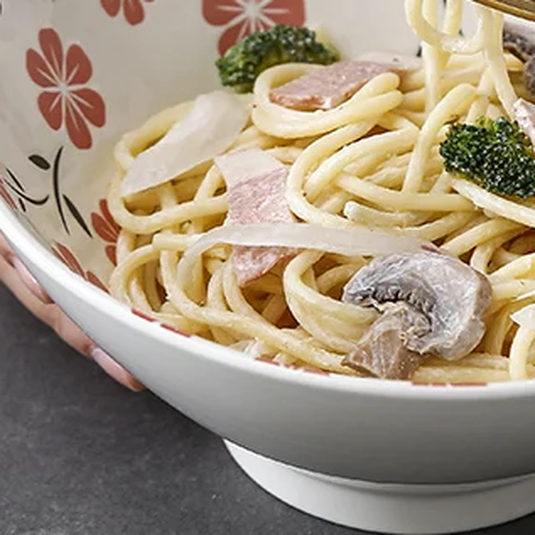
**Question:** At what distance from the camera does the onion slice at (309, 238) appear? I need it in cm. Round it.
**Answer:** 57 cm

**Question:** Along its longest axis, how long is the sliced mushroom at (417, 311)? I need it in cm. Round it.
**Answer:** 4 cm

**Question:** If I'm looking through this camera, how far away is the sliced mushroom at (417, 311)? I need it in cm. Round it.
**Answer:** 55 cm

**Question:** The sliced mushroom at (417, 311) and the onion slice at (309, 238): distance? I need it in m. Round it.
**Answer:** 0.03 m

